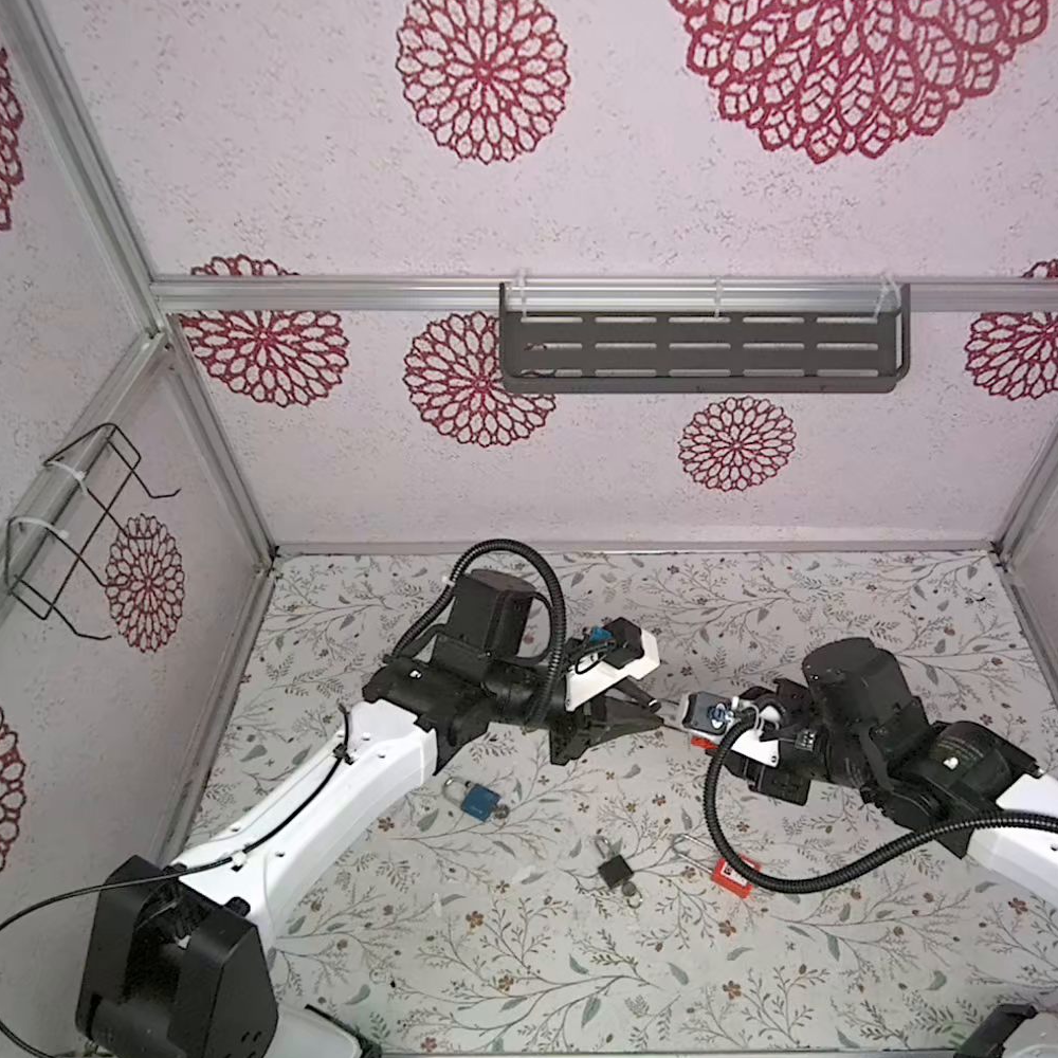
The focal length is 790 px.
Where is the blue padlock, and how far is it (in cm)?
(480, 802), 95.7 cm
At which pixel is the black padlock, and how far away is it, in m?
(616, 869), 0.907 m
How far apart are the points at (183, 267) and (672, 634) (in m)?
0.766
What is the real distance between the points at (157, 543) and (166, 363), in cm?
22.1
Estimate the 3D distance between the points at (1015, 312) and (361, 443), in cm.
88.5
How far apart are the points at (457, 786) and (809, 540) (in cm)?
68.5
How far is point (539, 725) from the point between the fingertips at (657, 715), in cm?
12.3
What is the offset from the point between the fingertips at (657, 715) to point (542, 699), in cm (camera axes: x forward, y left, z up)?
-7.3, 10.3, 2.2
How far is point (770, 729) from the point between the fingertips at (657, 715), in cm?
13.3
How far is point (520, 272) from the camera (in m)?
0.920
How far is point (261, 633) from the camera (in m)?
1.135
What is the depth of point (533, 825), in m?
0.948
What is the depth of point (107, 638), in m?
0.759
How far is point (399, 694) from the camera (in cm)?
58.0
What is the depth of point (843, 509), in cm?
124.4
